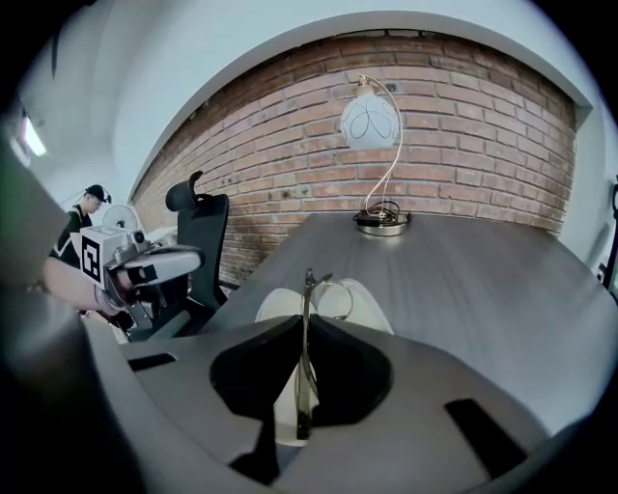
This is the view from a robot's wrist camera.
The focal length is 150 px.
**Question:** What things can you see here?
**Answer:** A lamp, a grey table, a pair of glasses, a gripper, an office chair, a fan, a brick wall and a person in a cap.

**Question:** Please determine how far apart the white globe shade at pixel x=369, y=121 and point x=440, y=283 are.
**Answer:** 33.1 cm

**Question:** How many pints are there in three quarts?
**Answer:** There are six pints in three quarts.

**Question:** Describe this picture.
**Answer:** A gripper holds a pair of thin-framed glasses over a grey table with a lamp on it, in front of a brick wall, while a person works in the background.

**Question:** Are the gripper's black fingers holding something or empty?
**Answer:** Holding something

